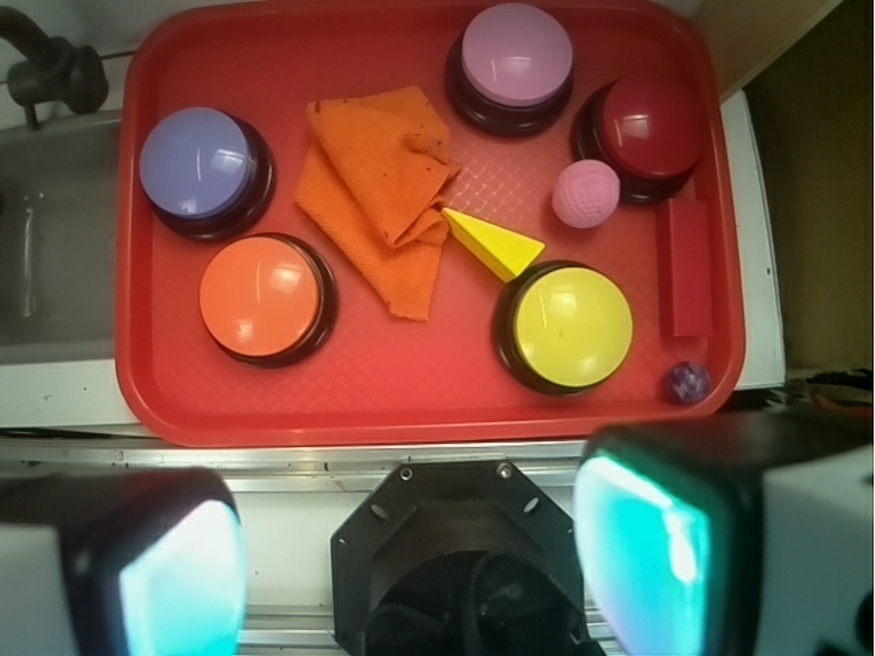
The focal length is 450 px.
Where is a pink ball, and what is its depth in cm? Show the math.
Position in the image: (587, 192)
Edge pixels: (580, 229), (592, 160)
Apparent size = √((592 − 580)² + (229 − 160)²) = 70 px
True size ≈ 4.2 cm
Depth = focal length × true size / apparent size = 450 × 4.2 / 70 = 27.0 cm
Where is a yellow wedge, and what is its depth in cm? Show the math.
Position in the image: (492, 245)
Edge pixels: (480, 261), (495, 224)
Apparent size = √((495 − 480)² + (261 − 224)²) = 40 px
True size ≈ 2.5 cm
Depth = focal length × true size / apparent size = 450 × 2.5 / 40 = 28.1 cm
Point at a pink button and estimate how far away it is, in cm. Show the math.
Position in the image: (516, 56)
Edge pixels: (461, 46), (571, 66)
Apparent size = √((571 − 461)² + (66 − 46)²) = 112 px
True size ≈ 6.9 cm
Depth = focal length × true size / apparent size = 450 × 6.9 / 112 = 27.7 cm
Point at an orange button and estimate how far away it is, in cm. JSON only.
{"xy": [263, 293], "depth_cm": 26.8}
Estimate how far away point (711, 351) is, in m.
0.301
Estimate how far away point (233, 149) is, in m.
0.270
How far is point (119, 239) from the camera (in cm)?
28.9
